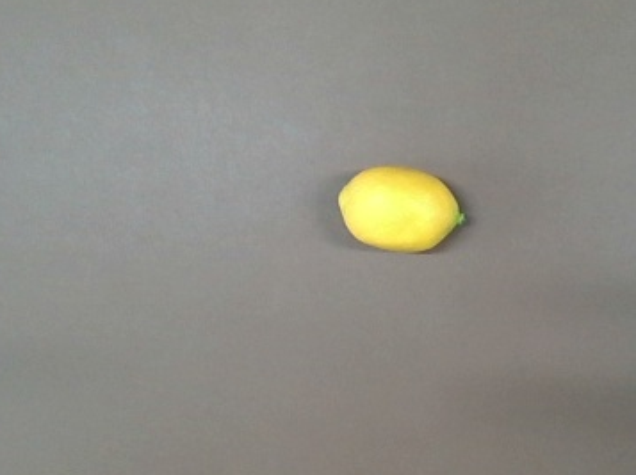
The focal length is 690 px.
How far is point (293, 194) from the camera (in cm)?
55.0
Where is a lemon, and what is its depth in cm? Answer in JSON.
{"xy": [401, 210], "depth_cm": 49.3}
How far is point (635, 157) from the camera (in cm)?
53.3
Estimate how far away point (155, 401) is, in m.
0.578
